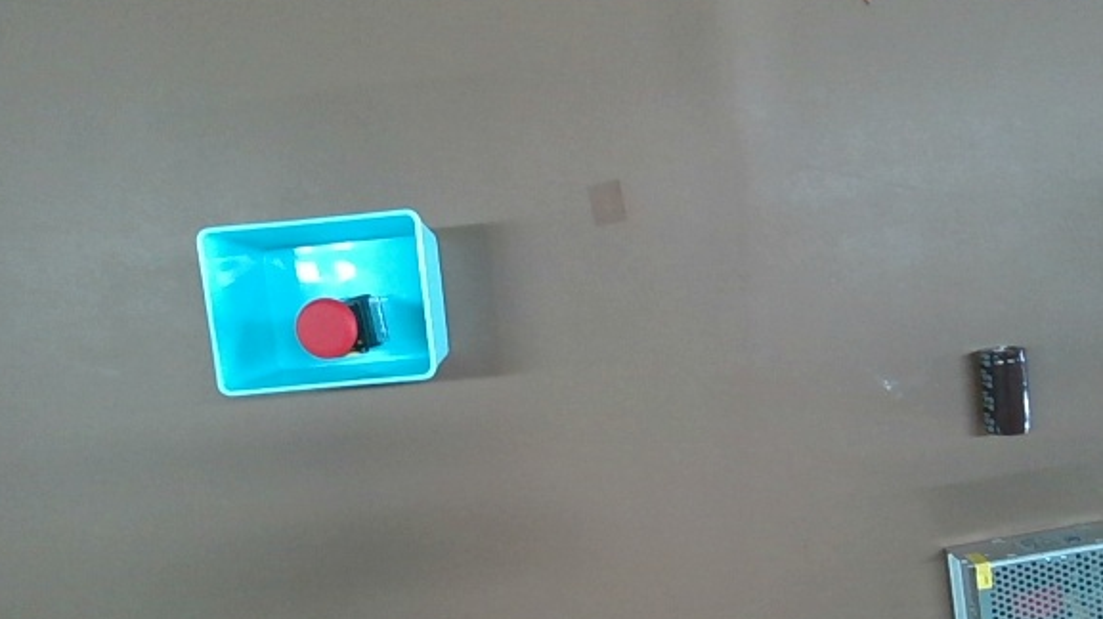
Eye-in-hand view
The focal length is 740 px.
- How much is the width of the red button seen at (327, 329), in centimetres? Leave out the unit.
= 3.8
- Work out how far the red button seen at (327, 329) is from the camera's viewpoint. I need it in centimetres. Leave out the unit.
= 46.5
